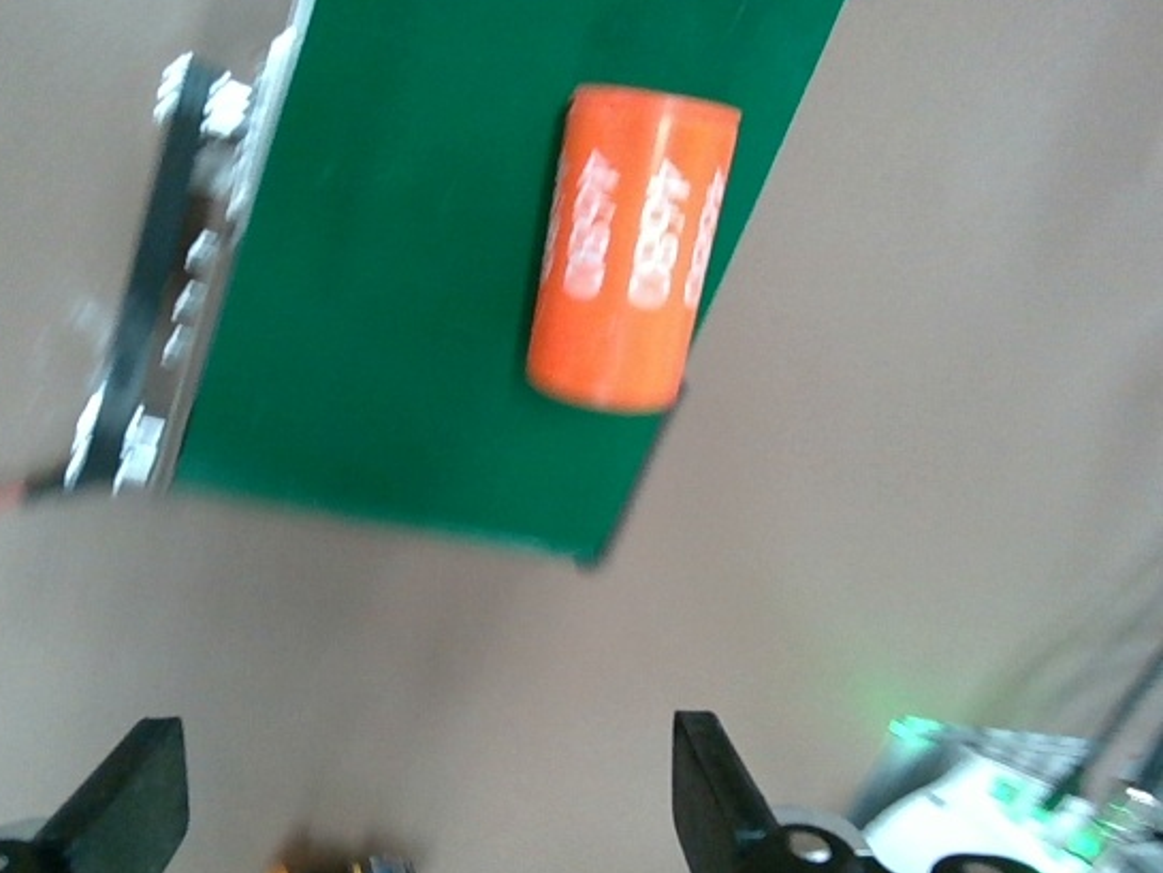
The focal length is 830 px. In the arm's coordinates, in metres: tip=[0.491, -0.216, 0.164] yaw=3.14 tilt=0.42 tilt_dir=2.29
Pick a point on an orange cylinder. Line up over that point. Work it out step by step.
Orange cylinder: pixel (643, 167)
Spot straight below the gripper: (351, 485)
Offset right in the image ~ 0.085 m
Offset up in the image ~ 0.095 m
Image right, in the arm's axes = (cos(yaw), sin(yaw)) = (cos(3.14), sin(3.14)) = (-1.000, 0.002)
Image up, in the arm's axes = (-sin(yaw), cos(yaw)) = (-0.002, -1.000)
Move = offset right * image right + offset up * image up = 0.085 * (-1.000, 0.002) + 0.095 * (-0.002, -1.000) = (-0.085, -0.095) m
Goal = tip + move = (0.491, -0.216) + (-0.085, -0.095) = (0.406, -0.311) m
Distance to move = sqrt((-0.085)**2 + (-0.095)**2) = 0.127 m
Lined up to begin with (within 0.02 m)? 0.127 >= 0.02, so no
